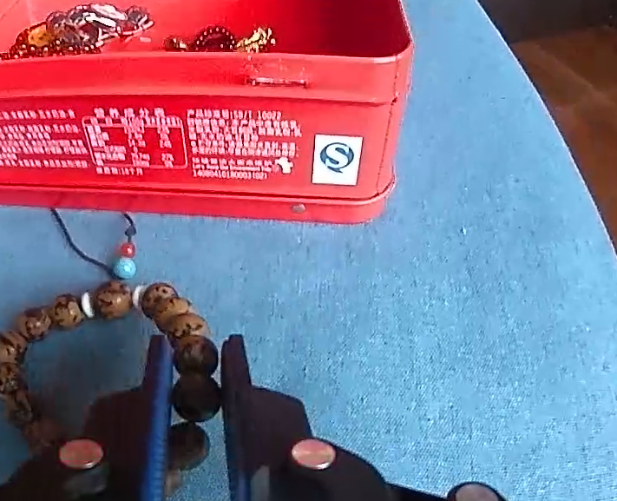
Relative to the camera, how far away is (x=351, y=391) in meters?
0.153

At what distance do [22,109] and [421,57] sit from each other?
0.212 m

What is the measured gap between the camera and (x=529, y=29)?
52.68 inches

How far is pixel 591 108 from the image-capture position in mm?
1201

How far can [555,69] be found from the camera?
130.0cm

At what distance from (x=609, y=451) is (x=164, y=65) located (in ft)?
0.600

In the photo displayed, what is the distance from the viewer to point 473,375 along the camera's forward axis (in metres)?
0.159

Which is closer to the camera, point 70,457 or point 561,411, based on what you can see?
point 70,457

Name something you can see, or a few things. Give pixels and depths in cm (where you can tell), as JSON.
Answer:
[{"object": "wooden bead bracelet", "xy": [98, 357]}, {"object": "red tin", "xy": [125, 151], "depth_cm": 16.9}]

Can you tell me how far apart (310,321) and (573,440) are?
0.095 meters

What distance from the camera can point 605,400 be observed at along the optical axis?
155 mm

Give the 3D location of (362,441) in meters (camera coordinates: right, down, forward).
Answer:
(0.017, 0.053, 0.144)

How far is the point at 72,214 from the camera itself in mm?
189

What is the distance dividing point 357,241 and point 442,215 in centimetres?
3.8

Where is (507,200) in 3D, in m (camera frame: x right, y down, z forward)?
(0.083, -0.020, 0.211)

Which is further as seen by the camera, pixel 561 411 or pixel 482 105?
pixel 482 105

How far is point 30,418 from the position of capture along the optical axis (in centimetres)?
13.3

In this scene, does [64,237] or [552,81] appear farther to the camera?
[552,81]
